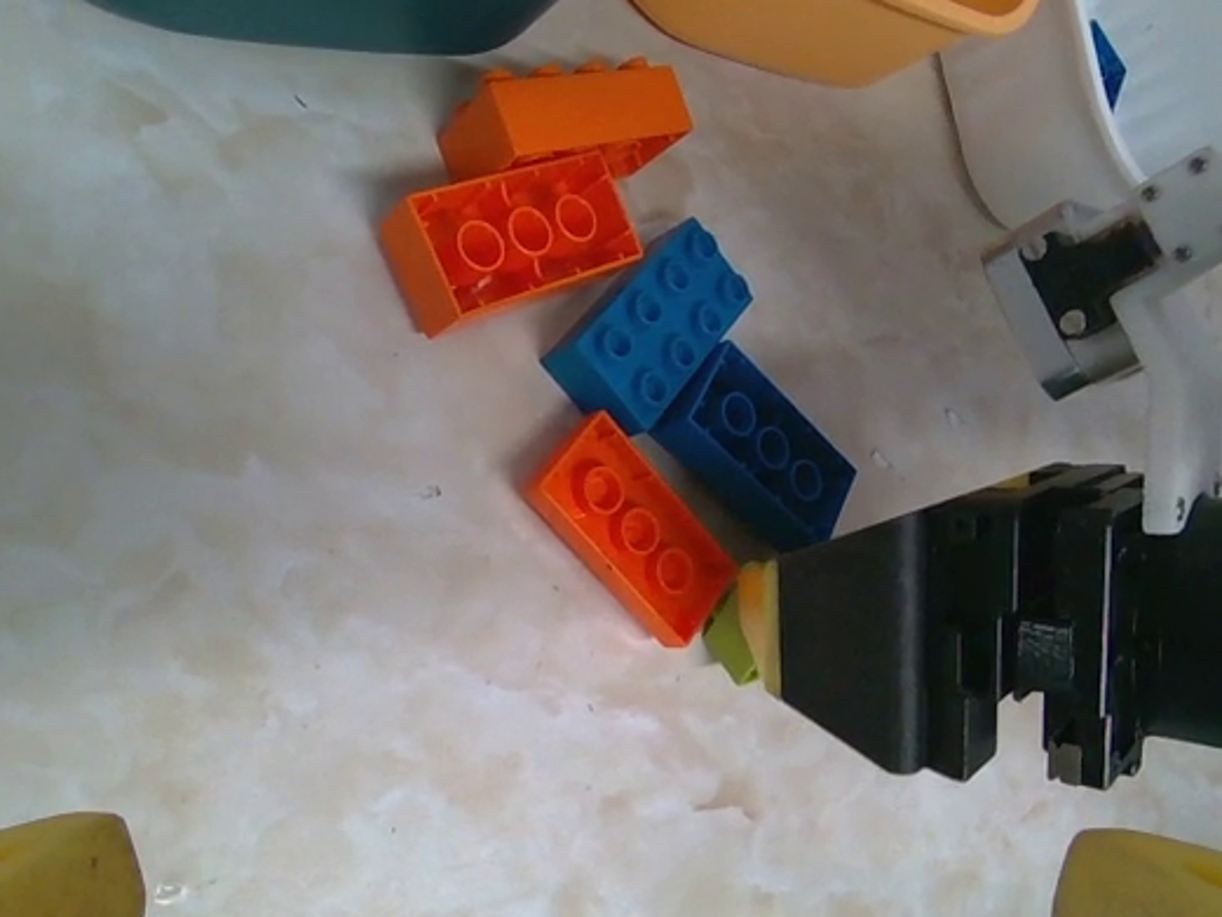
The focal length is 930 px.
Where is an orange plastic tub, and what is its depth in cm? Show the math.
Pixel: (819, 19)
Edges: (655, 23), (1023, 23)
Size in pixels = 1023 - 655 = 368 px
Physical size ~ 12.2 cm
Depth = focal length * physical size / size in pixels = 930 * 12.2 / 368 = 30.8 cm
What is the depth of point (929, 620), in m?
0.199
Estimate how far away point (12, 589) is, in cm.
18.3
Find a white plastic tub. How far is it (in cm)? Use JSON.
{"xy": [1042, 137], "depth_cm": 35.5}
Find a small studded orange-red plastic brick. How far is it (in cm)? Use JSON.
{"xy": [599, 493], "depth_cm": 25.8}
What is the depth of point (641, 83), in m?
0.252
